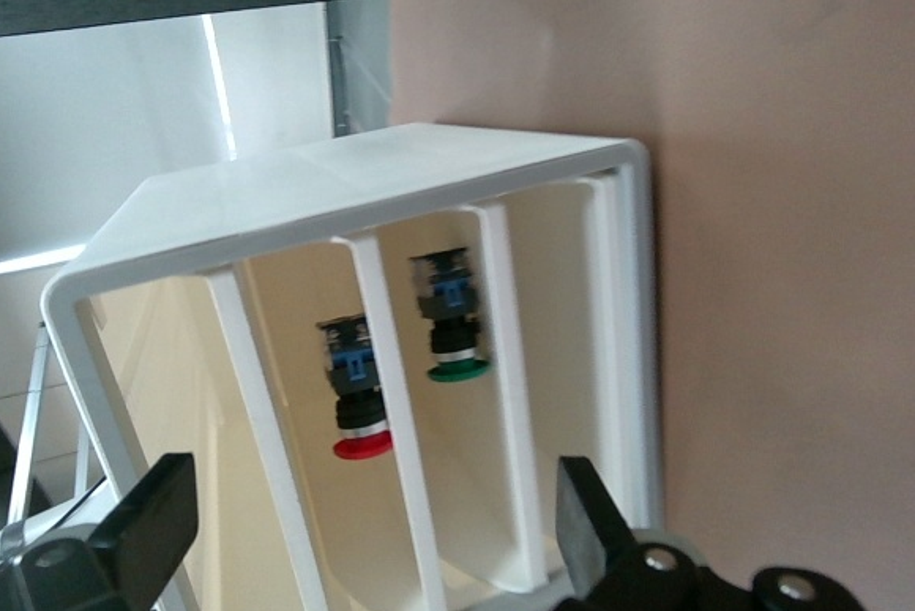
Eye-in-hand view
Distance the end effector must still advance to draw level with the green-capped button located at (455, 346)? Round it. ~20 cm
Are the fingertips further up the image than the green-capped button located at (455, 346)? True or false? false
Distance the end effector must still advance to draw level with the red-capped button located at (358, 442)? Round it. ~17 cm
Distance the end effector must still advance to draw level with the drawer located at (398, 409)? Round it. ~14 cm
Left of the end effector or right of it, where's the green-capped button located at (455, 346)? right
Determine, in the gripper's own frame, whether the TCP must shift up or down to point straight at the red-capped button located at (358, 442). down
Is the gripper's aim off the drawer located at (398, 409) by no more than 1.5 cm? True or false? false
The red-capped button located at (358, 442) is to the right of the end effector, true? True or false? false
